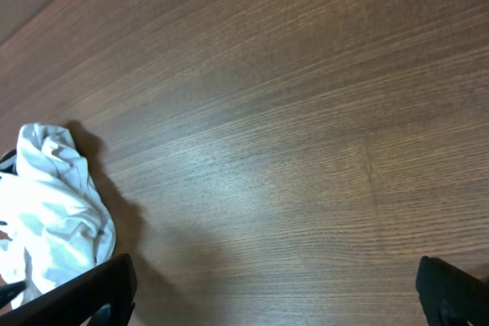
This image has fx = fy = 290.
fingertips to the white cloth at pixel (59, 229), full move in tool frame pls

left 249 millimeters / down 131 millimeters / forward 188 millimeters

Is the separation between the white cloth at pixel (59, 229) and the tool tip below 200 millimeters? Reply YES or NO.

NO

